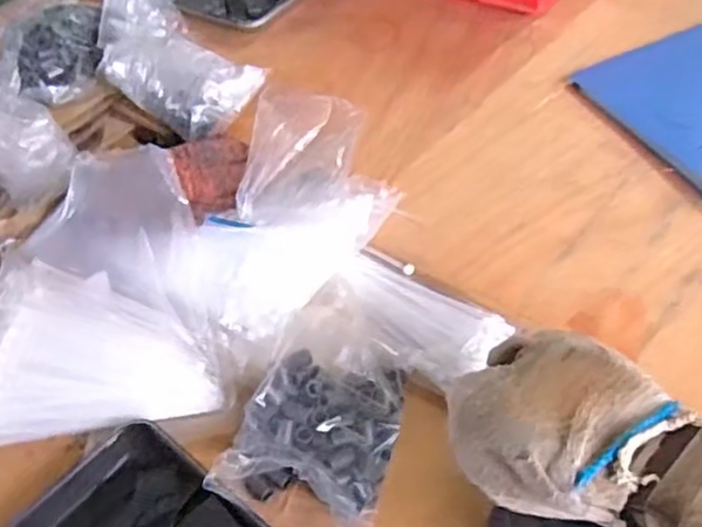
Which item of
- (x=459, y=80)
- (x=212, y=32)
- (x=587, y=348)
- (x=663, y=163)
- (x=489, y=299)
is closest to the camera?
(x=587, y=348)

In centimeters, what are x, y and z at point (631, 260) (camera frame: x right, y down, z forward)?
(24.8, -0.3, 63.3)

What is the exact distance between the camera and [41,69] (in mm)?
858

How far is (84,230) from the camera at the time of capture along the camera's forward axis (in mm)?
665

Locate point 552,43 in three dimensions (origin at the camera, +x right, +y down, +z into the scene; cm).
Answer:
(24.1, -26.2, 86.3)

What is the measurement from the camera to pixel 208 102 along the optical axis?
0.77m

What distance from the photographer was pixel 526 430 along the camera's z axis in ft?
1.32

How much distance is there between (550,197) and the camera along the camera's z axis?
2.245 ft

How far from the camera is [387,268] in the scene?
2.158 feet

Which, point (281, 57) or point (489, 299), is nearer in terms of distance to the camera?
point (489, 299)

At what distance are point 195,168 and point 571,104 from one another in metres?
0.41

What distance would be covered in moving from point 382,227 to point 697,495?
0.38 m

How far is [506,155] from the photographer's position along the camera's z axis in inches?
28.90

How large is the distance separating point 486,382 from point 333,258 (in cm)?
25.4

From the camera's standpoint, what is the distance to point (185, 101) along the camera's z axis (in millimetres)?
763

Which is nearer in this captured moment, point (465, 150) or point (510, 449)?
point (510, 449)

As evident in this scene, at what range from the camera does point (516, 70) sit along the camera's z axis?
0.83 metres

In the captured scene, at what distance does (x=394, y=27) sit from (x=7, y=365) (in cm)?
60.0

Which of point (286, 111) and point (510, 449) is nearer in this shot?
point (510, 449)

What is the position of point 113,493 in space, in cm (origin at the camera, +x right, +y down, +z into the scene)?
(-18.1, 17.6, 55.0)

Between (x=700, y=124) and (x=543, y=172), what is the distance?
0.17m

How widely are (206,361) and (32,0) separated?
628 millimetres

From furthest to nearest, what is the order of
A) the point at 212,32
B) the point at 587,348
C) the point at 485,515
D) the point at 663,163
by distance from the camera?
the point at 212,32 → the point at 663,163 → the point at 485,515 → the point at 587,348
